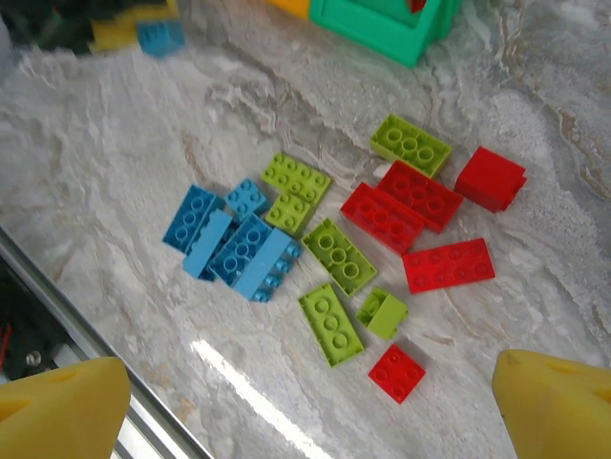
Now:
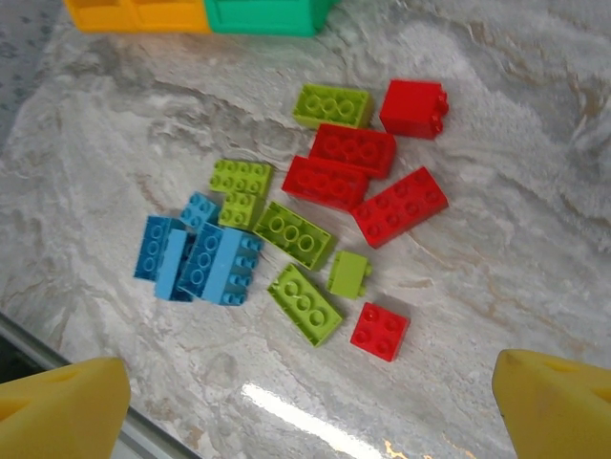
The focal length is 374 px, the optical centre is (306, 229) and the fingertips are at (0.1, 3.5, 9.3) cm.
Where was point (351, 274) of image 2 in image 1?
[390, 317]
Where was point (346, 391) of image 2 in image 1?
[346, 414]
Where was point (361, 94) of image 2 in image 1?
[444, 146]
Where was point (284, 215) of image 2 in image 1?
[336, 235]
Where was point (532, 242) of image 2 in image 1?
[554, 338]
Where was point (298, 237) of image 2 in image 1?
[344, 262]
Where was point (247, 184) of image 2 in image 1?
[303, 189]
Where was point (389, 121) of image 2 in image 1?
[464, 185]
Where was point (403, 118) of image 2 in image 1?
[480, 188]
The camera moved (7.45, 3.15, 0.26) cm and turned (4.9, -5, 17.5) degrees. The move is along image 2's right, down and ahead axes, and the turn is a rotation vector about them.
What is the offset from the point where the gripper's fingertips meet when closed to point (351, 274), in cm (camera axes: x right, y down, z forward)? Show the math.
Same point in image 1: (390, 317)
Lens distortion: small
With the camera's turn undone = (390, 317) rotated by (-4.9, 5, -17.5) degrees = (456, 318)
Shift in x = 456 - 351 = 105 px
Pixels from centre = 456 - 306 = 150 px
Depth = (focal length * move right - pixels from centre * move ahead) / shift = (374 * 7.45 - 150 * 0.26) / 105 = (2786.3 - 39) / 105 = 2747.3 / 105 = 26.2 cm
Right of the camera = (x - centre x) * depth / focal length = (351 - 306) * 26.2 / 374 = 3.2 cm
Down from the camera = (y - centre y) * depth / focal length = (274 - 229) * 26.2 / 374 = 3.2 cm
Offset = (right, down, depth) - fingertips = (3.2, 3.2, 26.2) - (0.1, 3.5, 9.3) = (3.1, -0.3, 16.9) cm
If I closed now, would that point be between the fingertips? no
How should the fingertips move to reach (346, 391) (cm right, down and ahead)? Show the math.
Same point in image 1: (346, 414)
Lens distortion: small
With the camera's turn undone = (346, 414) rotated by (-4.9, 5, -17.5) degrees = (444, 432)
Shift in x = 444 - 346 = 98 px
Pixels from centre = 444 - 306 = 138 px
Depth = (focal length * move right - pixels from centre * move ahead) / shift = (374 * 7.45 - 138 * 0.26) / 98 = (2786.3 - 35.88) / 98 = 2750.42 / 98 = 28.1 cm
Right of the camera = (x - centre x) * depth / focal length = (346 - 306) * 28.1 / 374 = 3.0 cm
Down from the camera = (y - centre y) * depth / focal length = (391 - 229) * 28.1 / 374 = 12.2 cm
Offset = (right, down, depth) - fingertips = (3.0, 12.2, 28.1) - (0.1, 3.5, 9.3) = (2.9, 8.7, 18.8) cm
If I closed now, would that point be between the fingertips? no
